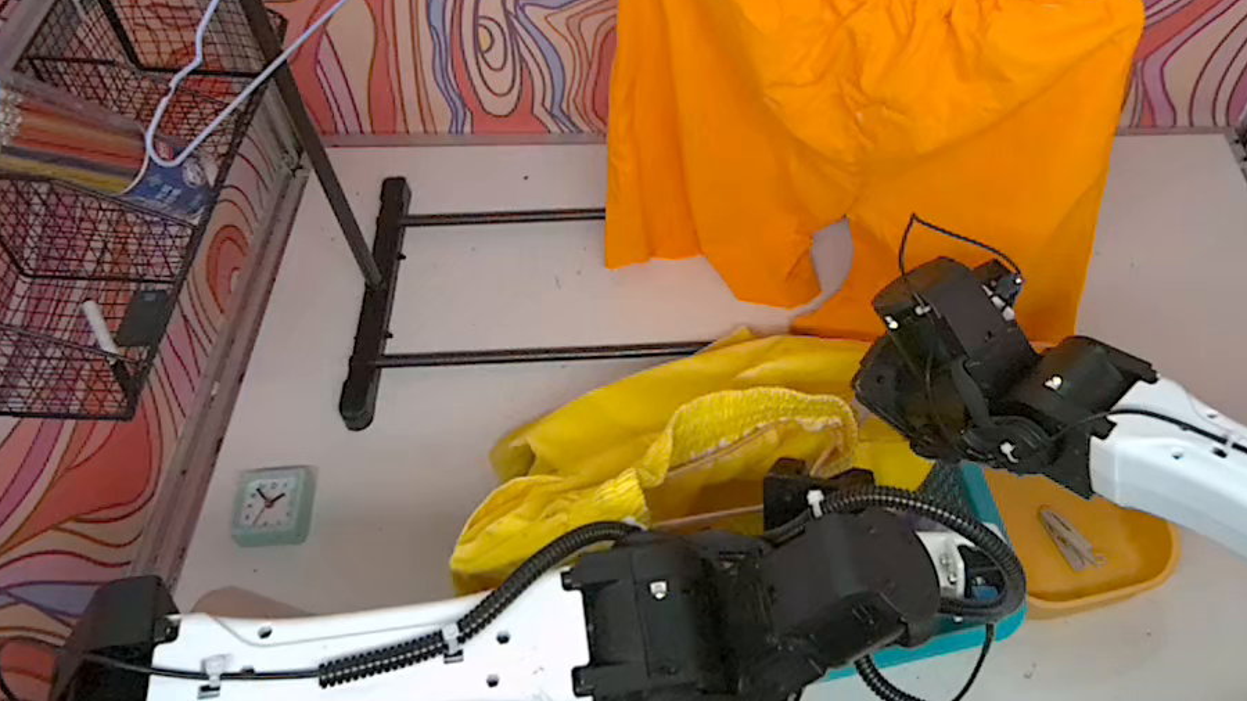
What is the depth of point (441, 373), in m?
1.04
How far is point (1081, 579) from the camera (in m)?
0.88
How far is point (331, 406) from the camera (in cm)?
98.4
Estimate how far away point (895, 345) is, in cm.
64.2
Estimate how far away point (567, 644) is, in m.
0.45
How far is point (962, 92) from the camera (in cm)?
76.6
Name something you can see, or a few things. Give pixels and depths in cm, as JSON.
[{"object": "grey clothespin in tray", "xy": [1078, 550], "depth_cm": 87.4}, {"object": "mint small clock", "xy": [279, 503], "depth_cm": 90.9}]
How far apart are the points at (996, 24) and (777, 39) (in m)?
0.17
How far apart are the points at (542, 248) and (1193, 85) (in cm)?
79.4
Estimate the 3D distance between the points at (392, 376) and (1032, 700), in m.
0.66
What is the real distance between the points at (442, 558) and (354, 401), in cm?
46.0
